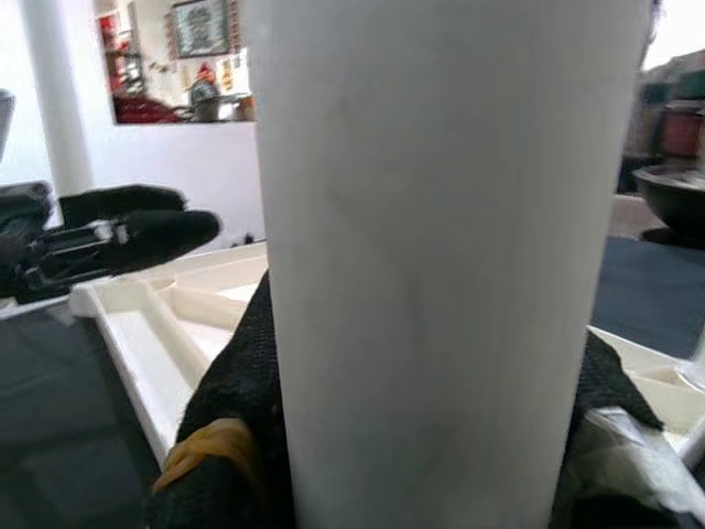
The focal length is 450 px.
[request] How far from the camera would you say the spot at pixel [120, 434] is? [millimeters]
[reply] I'd estimate 298 mm.
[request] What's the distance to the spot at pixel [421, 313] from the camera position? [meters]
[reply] That's 0.053 m.
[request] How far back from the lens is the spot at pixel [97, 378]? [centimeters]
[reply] It's 36.8 cm away.
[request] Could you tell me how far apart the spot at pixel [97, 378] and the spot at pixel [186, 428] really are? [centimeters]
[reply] That's roughly 36.8 cm.
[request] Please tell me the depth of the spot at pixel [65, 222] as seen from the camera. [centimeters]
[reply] Its depth is about 24.9 cm.
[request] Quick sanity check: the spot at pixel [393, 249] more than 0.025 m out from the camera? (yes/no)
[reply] Yes
